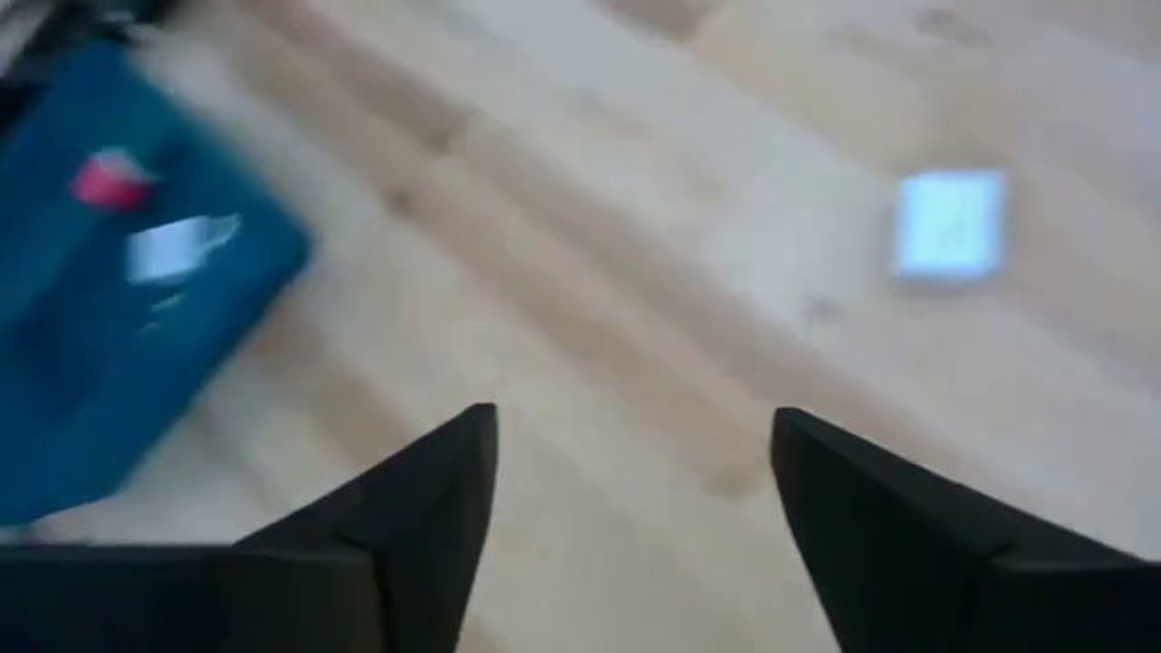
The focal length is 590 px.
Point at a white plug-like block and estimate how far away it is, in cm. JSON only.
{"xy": [949, 225], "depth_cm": 26.0}
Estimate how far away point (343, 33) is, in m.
0.41
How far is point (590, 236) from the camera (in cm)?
33.3
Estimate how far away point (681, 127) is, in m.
0.33
